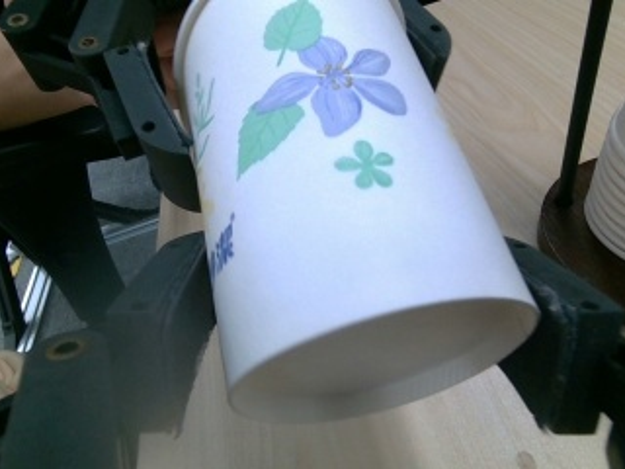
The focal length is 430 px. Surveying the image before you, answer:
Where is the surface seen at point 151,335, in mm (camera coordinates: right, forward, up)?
(-25, 65, -15)

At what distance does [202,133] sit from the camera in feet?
0.302

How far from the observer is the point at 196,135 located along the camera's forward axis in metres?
0.095

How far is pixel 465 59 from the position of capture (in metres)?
0.345

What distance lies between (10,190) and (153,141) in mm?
344

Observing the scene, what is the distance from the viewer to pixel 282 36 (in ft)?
0.246

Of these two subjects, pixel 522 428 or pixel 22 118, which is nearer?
pixel 522 428

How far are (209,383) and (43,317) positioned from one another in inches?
47.96

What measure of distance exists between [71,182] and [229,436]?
11.95 inches

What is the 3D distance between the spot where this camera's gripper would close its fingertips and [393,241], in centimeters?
5.7

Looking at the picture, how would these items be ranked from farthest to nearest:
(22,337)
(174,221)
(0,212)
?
(22,337)
(0,212)
(174,221)

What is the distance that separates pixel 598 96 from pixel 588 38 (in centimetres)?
14.6

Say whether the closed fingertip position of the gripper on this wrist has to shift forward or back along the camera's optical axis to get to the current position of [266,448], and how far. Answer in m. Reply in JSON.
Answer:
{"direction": "forward", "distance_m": 0.062}

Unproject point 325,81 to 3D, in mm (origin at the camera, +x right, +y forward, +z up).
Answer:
(2, 66, 24)

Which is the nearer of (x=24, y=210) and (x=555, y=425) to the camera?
(x=555, y=425)

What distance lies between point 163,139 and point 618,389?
9.8 centimetres

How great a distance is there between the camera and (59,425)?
4.9cm

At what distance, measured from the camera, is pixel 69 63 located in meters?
0.123

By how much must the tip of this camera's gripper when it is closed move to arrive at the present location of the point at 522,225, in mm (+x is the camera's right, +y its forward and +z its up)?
(102, 108, 11)

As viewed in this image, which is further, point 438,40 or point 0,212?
point 0,212

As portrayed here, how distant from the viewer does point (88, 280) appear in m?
0.449

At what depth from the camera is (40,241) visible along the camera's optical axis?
398mm

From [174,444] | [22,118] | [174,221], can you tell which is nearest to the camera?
[174,444]

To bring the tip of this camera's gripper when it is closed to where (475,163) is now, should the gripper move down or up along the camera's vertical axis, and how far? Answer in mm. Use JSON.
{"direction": "up", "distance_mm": 50}

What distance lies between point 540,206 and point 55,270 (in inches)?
17.12

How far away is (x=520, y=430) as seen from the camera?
0.519 ft

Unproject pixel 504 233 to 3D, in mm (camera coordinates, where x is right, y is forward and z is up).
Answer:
(99, 221, 1)
